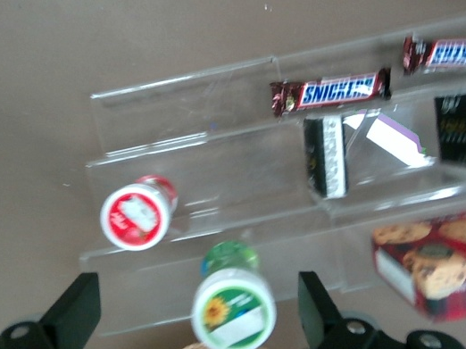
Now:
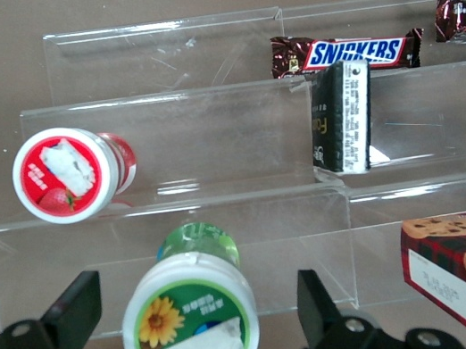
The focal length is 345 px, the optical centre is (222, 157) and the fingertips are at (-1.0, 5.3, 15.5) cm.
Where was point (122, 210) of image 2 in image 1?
[174, 235]
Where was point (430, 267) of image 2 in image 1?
[388, 263]
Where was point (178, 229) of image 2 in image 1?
[214, 247]
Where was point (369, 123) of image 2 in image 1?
[345, 160]
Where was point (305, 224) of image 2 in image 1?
[303, 234]
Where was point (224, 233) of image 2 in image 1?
[246, 248]
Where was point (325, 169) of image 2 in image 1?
[316, 193]
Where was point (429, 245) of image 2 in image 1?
[386, 249]
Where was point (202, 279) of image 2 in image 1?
[237, 286]
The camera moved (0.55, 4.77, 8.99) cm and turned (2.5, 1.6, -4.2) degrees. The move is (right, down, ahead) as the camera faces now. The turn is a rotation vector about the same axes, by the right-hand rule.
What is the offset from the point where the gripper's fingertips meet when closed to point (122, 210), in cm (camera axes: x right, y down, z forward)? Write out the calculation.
In image 1: (174, 235)
Lens distortion: small
Without the rotation = (174, 235) rotated by (-2.5, -1.6, 4.2) degrees = (157, 247)
Disparity in y = 247 - 210 = 37 px
Pixels from centre = 247 - 157 = 90 px
Depth = (focal length * move down - pixels from centre * move ahead) / disparity = (345 * 4.77 - 90 * 8.99) / 37 = (1645.65 - 809.1) / 37 = 836.55 / 37 = 22.6 cm
Right of the camera = (x - centre x) * depth / focal length = (122 - 222) * 22.6 / 345 = -6.6 cm
Down from the camera = (y - centre y) * depth / focal length = (210 - 157) * 22.6 / 345 = 3.5 cm
From the fingertips = (right, down, depth) - fingertips = (-6.6, 3.5, 22.6) - (-1.0, 5.3, 15.5) = (-5.6, -1.8, 7.1) cm
Between the fingers? no
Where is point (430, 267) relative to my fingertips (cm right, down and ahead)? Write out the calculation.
In image 1: (388, 263)
Lens distortion: small
Without the rotation = (388, 263) rotated by (-2.5, -1.6, 4.2) degrees = (370, 290)
Disparity in x = 370 - 430 = -60 px
Pixels from centre = 370 - 222 = 148 px
Depth = (focal length * move right - pixels from centre * move ahead) / disparity = (345 * 0.55 - 148 * 8.99) / (-60) = (189.75 - 1330.52) / (-60) = -1140.77 / (-60) = 19.0 cm
Right of the camera: about 11.6 cm
Down from the camera: about 6.1 cm
From the fingertips = (right, down, depth) - fingertips = (11.6, 6.1, 19.0) - (-1.0, 5.3, 15.5) = (12.6, 0.8, 3.5) cm
Between the fingers? no
